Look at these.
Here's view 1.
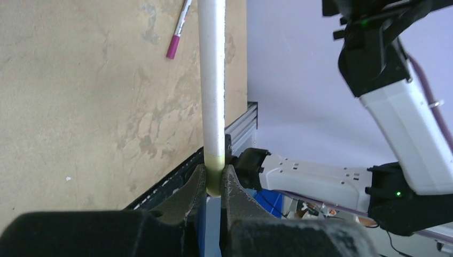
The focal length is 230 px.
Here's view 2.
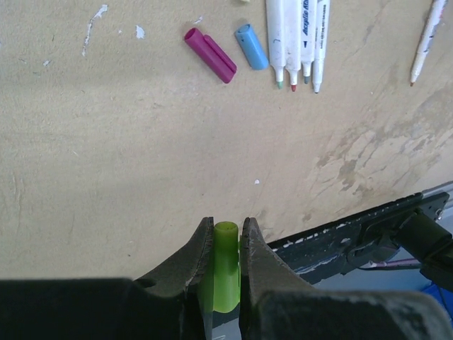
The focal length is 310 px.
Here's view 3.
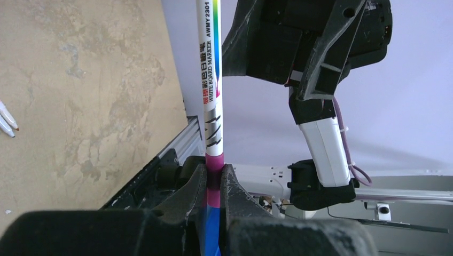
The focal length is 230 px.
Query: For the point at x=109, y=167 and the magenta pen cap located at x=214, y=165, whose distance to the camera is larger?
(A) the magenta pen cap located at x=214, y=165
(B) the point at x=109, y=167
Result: (B) the point at x=109, y=167
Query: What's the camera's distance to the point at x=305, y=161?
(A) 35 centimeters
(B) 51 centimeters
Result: (B) 51 centimeters
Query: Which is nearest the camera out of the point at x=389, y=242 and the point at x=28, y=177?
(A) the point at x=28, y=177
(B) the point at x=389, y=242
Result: (A) the point at x=28, y=177
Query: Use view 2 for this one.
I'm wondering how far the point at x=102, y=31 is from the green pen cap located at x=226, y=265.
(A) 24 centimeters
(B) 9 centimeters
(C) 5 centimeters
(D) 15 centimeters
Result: (D) 15 centimeters
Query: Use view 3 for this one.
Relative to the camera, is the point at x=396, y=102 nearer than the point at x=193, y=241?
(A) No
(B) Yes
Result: (A) No
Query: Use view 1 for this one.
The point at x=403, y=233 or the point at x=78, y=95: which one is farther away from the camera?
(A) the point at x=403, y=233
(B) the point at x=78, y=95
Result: (A) the point at x=403, y=233
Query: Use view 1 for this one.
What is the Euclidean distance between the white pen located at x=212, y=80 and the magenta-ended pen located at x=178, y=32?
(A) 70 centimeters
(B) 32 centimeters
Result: (B) 32 centimeters
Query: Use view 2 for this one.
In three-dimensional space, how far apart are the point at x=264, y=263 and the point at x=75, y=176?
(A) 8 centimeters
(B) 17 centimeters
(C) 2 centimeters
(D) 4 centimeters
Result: (B) 17 centimeters
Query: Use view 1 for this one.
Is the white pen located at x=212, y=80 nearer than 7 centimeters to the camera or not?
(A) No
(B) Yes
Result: (A) No
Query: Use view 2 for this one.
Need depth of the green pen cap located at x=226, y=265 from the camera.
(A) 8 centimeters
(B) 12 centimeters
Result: (B) 12 centimeters
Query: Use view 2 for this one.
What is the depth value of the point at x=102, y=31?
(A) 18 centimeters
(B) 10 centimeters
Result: (A) 18 centimeters
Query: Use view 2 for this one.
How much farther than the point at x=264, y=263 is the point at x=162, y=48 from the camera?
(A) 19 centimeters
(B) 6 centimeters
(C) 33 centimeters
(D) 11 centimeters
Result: (D) 11 centimeters
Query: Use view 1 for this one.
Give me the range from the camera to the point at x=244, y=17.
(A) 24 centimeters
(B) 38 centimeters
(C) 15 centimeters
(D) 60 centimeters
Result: (D) 60 centimeters
